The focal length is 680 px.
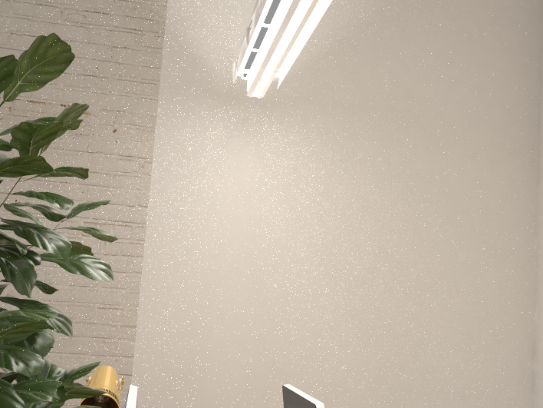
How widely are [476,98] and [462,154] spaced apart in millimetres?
311

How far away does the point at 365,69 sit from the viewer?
346 cm

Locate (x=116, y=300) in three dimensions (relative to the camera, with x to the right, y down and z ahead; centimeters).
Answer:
(-70, 44, 308)

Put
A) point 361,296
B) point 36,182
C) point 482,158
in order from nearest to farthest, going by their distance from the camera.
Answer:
point 36,182 → point 361,296 → point 482,158

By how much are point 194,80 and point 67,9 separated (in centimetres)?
67

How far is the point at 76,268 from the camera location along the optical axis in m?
0.98

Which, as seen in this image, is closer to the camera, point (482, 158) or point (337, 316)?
point (337, 316)

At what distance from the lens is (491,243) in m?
3.45

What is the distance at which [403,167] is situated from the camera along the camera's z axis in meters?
3.42

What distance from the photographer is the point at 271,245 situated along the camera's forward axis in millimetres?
3244

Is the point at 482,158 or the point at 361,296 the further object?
the point at 482,158

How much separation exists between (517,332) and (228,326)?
1465 millimetres

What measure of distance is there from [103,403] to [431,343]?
175 centimetres

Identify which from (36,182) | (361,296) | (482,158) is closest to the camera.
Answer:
(36,182)

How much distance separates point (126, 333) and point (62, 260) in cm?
217

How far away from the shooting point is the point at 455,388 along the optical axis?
130 inches

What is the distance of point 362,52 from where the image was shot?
11.4 feet

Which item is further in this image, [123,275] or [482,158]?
[482,158]

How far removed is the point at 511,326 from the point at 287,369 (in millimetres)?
1168

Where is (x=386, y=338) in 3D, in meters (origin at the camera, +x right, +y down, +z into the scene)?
(0.56, 0.65, 3.28)

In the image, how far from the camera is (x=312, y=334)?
10.6 feet

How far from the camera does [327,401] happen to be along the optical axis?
3186 millimetres

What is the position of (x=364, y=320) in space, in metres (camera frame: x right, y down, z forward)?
(0.45, 0.56, 3.28)
